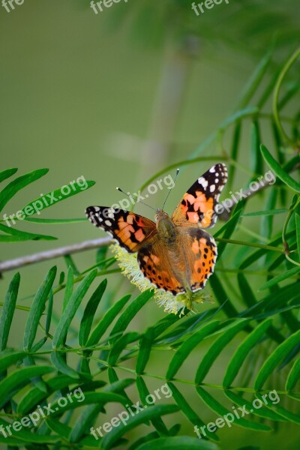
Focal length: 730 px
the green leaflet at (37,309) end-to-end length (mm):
29
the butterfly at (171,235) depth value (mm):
285
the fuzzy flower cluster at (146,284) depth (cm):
26.8
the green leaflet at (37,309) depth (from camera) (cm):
23.7
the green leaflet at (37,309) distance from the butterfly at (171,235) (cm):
6.9
